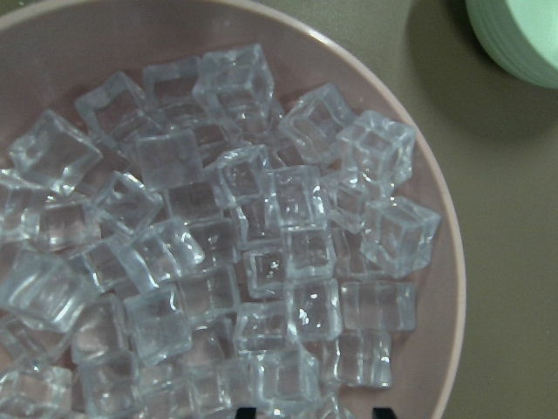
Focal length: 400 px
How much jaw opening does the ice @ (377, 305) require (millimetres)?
approximately 21 millimetres
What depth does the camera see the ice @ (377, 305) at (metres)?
approximately 0.176 metres
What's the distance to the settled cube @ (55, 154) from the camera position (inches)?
approximately 6.3 inches
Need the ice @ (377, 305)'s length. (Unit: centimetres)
approximately 3.1 centimetres
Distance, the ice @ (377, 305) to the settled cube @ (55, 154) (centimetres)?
approximately 14.7 centimetres
